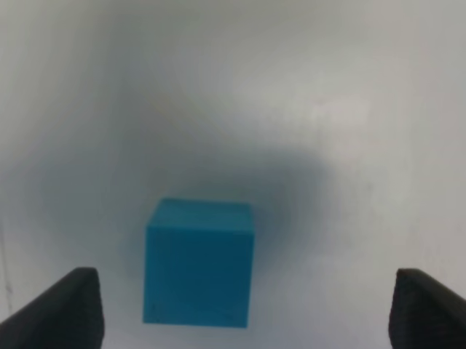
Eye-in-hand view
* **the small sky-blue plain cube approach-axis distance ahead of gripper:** 40 mm.
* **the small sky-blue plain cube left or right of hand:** Left.
